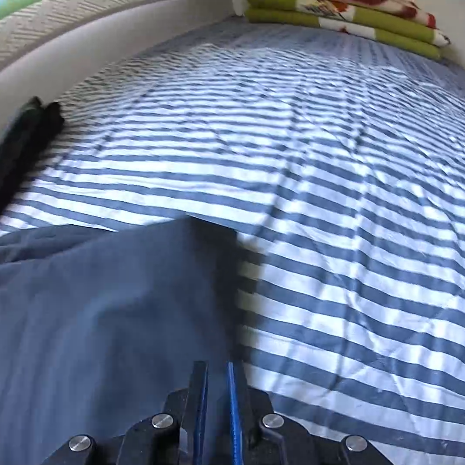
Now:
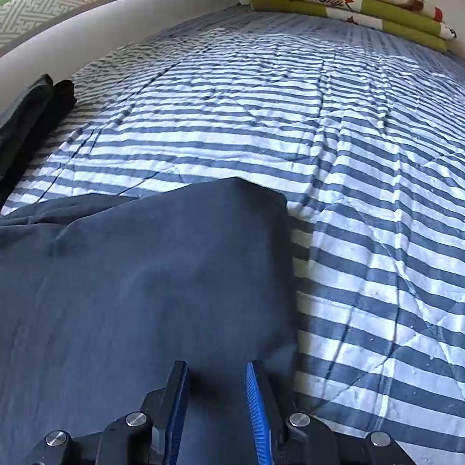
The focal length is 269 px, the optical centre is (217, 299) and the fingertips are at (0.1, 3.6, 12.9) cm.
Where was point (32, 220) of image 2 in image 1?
[16, 250]
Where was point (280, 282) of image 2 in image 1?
[220, 318]
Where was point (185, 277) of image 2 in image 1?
[141, 310]
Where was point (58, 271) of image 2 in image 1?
[35, 299]
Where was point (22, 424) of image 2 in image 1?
[14, 441]
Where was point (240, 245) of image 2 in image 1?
[187, 282]
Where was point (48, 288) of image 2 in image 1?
[27, 313]
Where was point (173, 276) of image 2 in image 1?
[131, 310]
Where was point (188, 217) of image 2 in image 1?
[144, 255]
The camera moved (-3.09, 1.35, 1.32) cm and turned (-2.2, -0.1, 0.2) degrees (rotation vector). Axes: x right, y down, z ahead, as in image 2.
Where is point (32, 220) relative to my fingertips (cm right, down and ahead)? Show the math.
Match in image 1: (16, 250)
Lens distortion: too large to triangulate
Depth by eye ≈ 19.2 cm
Right of the camera ≈ -16.6 cm
Down from the camera ≈ -7.0 cm
Offset = (right, down, depth) − fingertips = (-16.6, -7.0, 19.2) − (0.1, 3.6, 12.9) = (-16.7, -10.6, 6.3) cm
Between the fingers? no
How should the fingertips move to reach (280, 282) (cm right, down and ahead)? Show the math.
Match in image 1: (220, 318)
Lens distortion: small
Without the rotation = (220, 318) rotated by (2.2, 0.1, -0.2) degrees = (221, 308)
Parallax in x = 221 − 280 = -59 px
Pixels from centre = 221 − 217 = 4 px
Depth = (focal length × move right − pixels from centre × move ahead) ÷ parallax = (269 × (-3.09) − 4 × 1.32) ÷ (-59) = (-831.21 − 5.28) ÷ (-59) = -836.49 ÷ (-59) = 14.2 cm
Right of the camera = (x − centre x) × depth ÷ focal length = (280 − 217) × 14.2 ÷ 269 = 3.3 cm
Down from the camera = (y − centre y) × depth ÷ focal length = (282 − 299) × 14.2 ÷ 269 = -0.9 cm
Offset = (right, down, depth) − fingertips = (3.3, -0.9, 14.2) − (0.1, 3.6, 12.9) = (3.2, -4.5, 1.3) cm
Between the fingers? no
